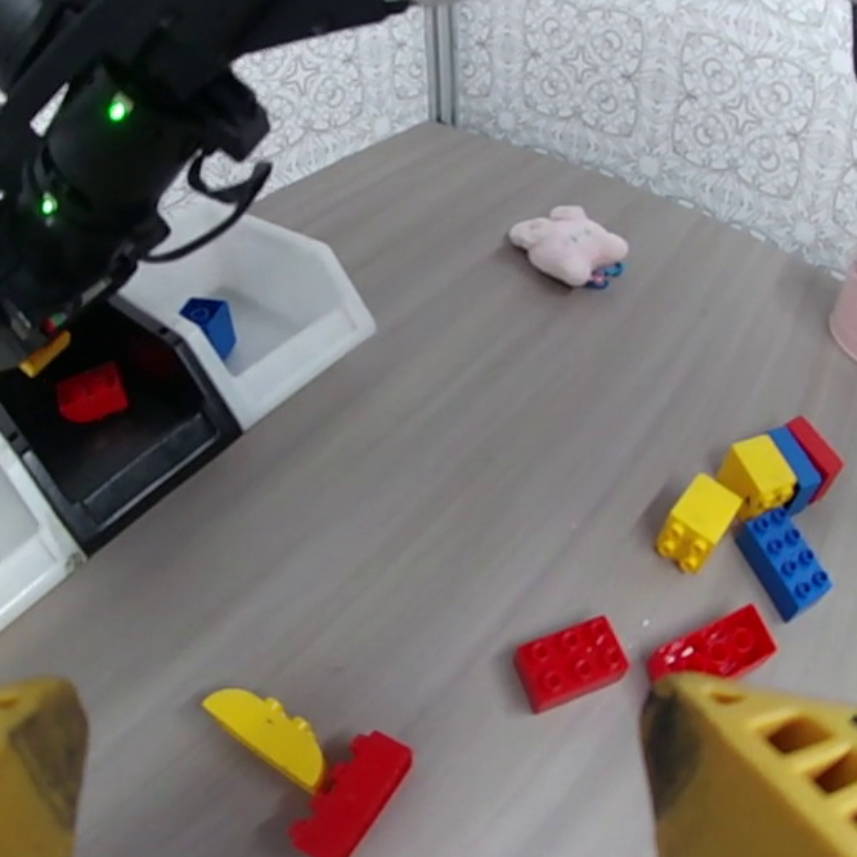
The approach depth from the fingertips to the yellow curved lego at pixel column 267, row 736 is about 10.0 centimetres.
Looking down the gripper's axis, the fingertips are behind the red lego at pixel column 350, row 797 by 7.1 centimetres.
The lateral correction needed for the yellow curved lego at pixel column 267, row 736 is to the left.
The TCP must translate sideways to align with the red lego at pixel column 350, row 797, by 0.2 centimetres to the left.
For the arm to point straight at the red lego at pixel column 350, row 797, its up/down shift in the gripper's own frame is 15.9 centimetres down.
